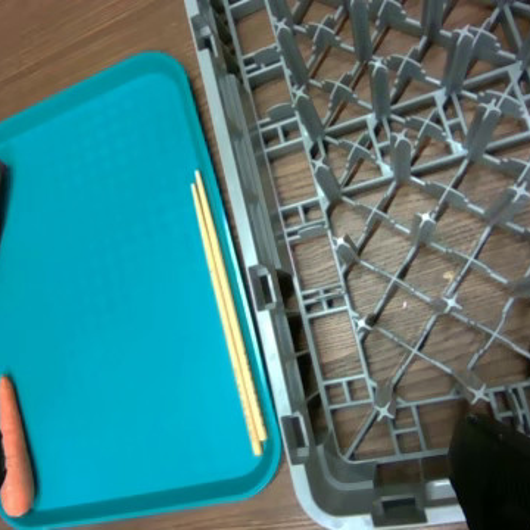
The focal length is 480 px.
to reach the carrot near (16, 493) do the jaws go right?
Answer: Nope
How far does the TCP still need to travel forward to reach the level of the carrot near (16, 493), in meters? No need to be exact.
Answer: About 0.24 meters
